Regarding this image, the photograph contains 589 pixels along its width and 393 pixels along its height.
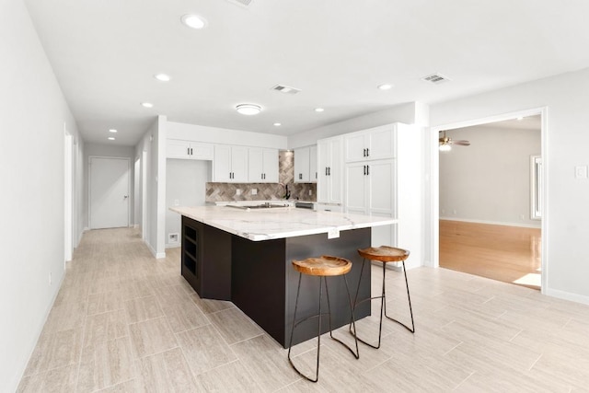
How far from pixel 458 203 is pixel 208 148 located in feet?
25.4

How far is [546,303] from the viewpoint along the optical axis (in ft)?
10.3

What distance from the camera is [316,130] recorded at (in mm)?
6328

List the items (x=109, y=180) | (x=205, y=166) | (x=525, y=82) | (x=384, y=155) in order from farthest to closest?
(x=109, y=180)
(x=205, y=166)
(x=384, y=155)
(x=525, y=82)

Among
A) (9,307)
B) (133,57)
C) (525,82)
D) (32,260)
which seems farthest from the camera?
(525,82)

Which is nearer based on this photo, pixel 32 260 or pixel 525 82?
pixel 32 260

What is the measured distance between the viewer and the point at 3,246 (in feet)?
5.34

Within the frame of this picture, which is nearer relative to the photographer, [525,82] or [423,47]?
[423,47]

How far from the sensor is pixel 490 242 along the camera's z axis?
6.42 meters

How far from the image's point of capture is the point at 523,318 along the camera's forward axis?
276 cm

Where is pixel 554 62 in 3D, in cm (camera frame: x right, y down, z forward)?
(258, -133, 296)

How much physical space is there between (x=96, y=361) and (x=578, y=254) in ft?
15.0

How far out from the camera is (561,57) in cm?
286

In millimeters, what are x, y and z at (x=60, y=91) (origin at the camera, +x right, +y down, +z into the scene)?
(-2884, -1292, 3678)

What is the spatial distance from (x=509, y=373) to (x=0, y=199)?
125 inches

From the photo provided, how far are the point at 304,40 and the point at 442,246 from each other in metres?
5.23

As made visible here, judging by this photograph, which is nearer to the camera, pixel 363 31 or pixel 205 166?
pixel 363 31

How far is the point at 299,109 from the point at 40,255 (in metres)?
3.68

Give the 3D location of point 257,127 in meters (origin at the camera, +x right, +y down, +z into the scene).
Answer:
(-0.77, -1.43, 6.20)

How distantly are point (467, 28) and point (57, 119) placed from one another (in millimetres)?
4232

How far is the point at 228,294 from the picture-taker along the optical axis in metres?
3.17

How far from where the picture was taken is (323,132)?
6137mm

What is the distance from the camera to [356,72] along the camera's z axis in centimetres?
324
